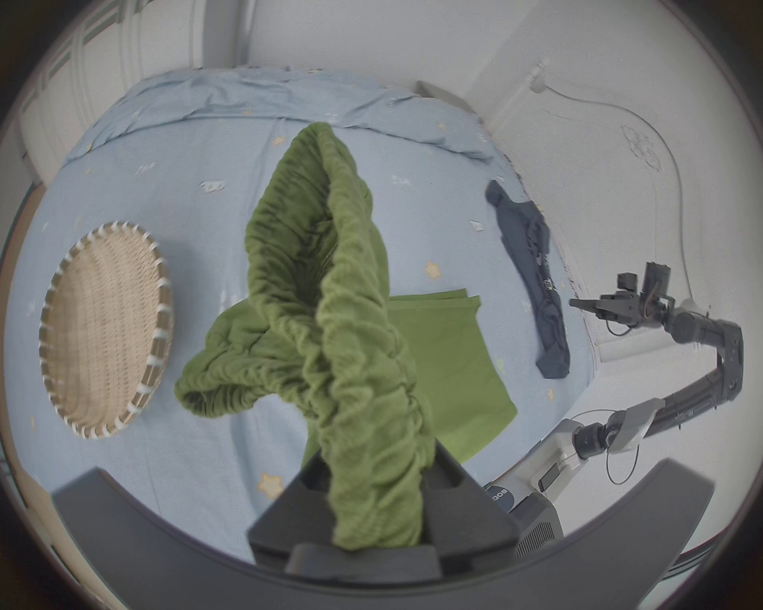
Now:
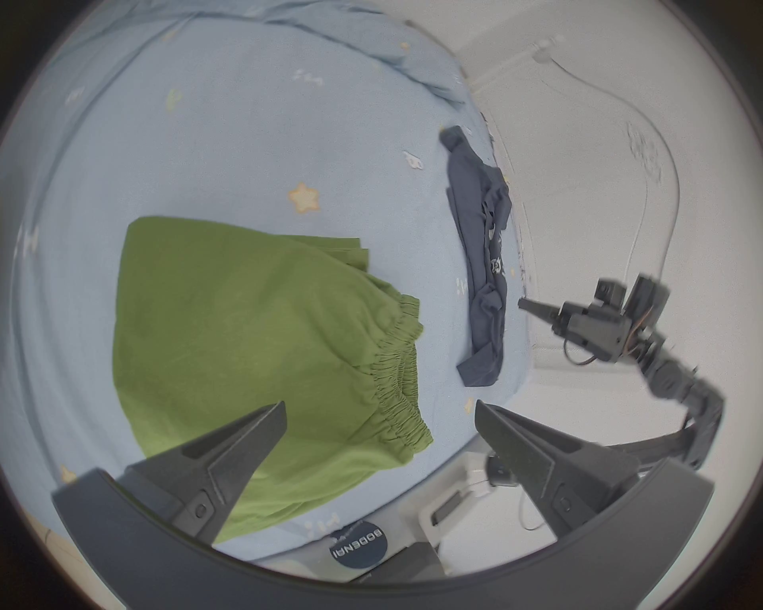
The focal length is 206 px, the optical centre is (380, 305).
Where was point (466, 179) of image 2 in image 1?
[512, 225]
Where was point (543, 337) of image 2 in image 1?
[599, 332]
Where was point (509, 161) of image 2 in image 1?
[538, 192]
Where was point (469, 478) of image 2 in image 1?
[563, 453]
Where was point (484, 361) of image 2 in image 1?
[554, 355]
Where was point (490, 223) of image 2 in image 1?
[536, 252]
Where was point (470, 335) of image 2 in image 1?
[540, 340]
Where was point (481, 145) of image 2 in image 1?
[513, 185]
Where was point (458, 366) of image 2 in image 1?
[536, 363]
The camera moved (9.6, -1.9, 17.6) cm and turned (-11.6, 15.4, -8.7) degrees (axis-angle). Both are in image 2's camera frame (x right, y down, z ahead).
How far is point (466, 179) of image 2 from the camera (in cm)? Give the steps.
Match in image 1: (512, 225)
Lens distortion: too large to triangulate
Depth by eye ≈ 42.4 cm
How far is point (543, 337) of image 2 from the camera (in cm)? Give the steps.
Match in image 1: (599, 332)
Lens distortion: too large to triangulate
Depth by eye ≈ 61.0 cm
